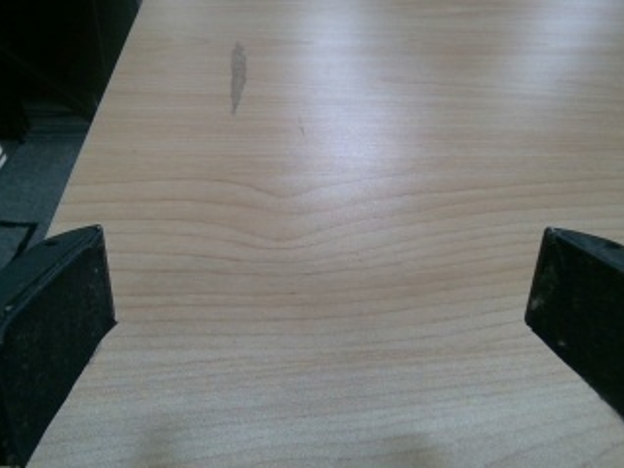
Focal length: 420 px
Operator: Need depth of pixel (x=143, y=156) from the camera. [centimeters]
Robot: 22.0 centimeters
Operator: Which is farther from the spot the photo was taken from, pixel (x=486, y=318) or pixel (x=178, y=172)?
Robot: pixel (x=178, y=172)
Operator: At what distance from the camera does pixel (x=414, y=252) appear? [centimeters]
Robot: 19.1 centimeters
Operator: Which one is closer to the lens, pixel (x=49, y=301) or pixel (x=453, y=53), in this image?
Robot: pixel (x=49, y=301)
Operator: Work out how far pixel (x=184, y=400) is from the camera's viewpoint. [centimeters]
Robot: 13.7 centimeters
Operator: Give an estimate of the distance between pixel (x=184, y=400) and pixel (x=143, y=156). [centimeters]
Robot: 13.6 centimeters
